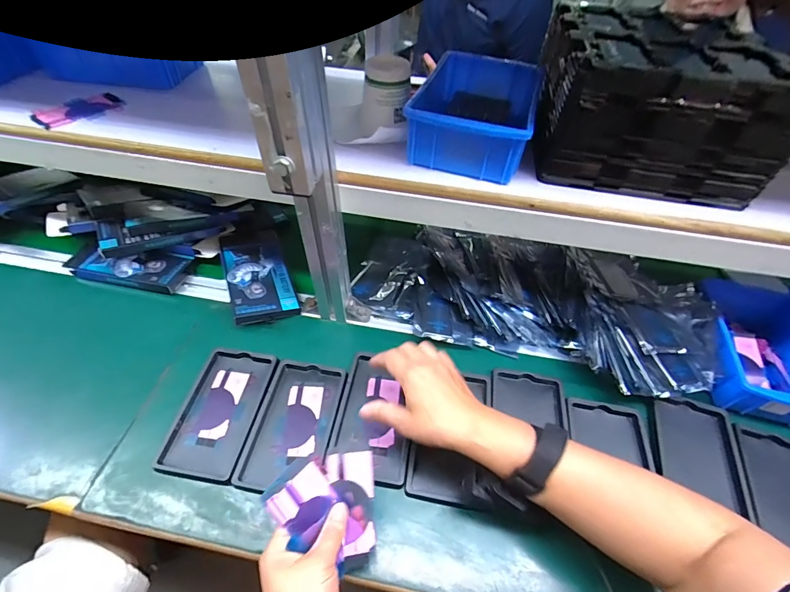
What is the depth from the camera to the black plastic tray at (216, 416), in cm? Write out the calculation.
Opposite edges: (245, 351), (192, 479)
Real size parallel to the image plane ≈ 17.1 cm
Size in the image = √((245 - 192)² + (479 - 351)²) = 139 px
Focal length ≈ 370 px
Depth = focal length × real size / size in the image = 370 × 17.1 / 139 = 45.5 cm
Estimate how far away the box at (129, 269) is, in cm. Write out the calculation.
Opposite edges: (64, 263), (186, 277)
Real size parallel to the image plane ≈ 19.8 cm
Size in the image = √((186 - 64)² + (277 - 263)²) = 123 px
Depth = focal length × real size / size in the image = 370 × 19.8 / 123 = 59.6 cm
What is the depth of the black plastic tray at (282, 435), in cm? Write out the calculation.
Opposite edges: (313, 364), (260, 494)
Real size parallel to the image plane ≈ 17.3 cm
Size in the image = √((313 - 260)² + (494 - 364)²) = 140 px
Depth = focal length × real size / size in the image = 370 × 17.3 / 140 = 45.7 cm
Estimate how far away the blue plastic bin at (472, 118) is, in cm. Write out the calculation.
Opposite edges: (404, 107), (532, 135)
Real size parallel to the image plane ≈ 15.9 cm
Size in the image = √((532 - 404)² + (135 - 107)²) = 131 px
Depth = focal length × real size / size in the image = 370 × 15.9 / 131 = 44.9 cm
